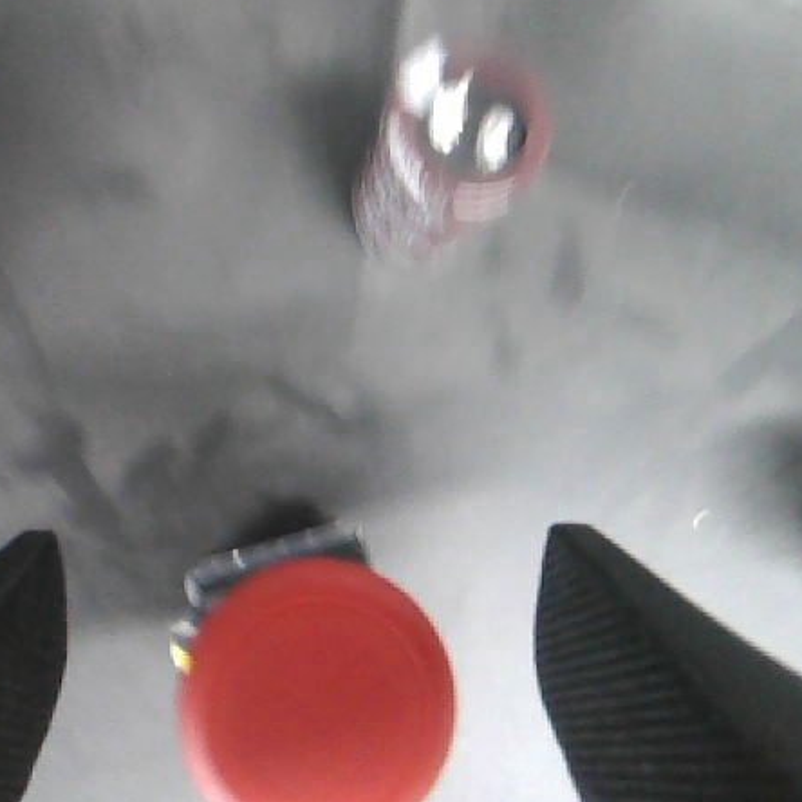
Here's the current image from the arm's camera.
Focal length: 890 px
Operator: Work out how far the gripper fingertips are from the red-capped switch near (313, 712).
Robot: From the end effector fingertips to the red-capped switch near (313, 712) it is 22 mm.
